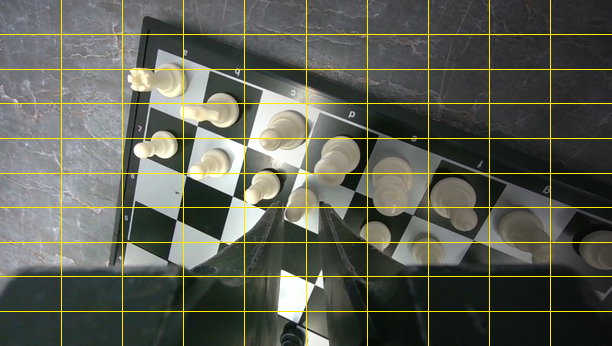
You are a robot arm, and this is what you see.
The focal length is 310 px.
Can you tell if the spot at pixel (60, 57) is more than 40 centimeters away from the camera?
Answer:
No
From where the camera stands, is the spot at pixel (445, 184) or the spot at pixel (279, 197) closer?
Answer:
The spot at pixel (445, 184)
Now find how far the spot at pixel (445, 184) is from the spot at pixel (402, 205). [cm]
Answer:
4.1 centimeters
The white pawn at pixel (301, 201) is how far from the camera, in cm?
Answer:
16.2 centimeters
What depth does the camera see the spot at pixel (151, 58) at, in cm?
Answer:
17.2 centimeters
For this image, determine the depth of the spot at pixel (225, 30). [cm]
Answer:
17.4 centimeters
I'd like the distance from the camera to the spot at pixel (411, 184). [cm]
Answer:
15.0 centimeters
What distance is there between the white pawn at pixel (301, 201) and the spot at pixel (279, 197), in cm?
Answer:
1.7 centimeters
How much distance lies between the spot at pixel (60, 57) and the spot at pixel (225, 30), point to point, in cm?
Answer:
12.2 centimeters
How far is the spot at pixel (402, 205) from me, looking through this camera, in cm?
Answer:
11.7 centimeters
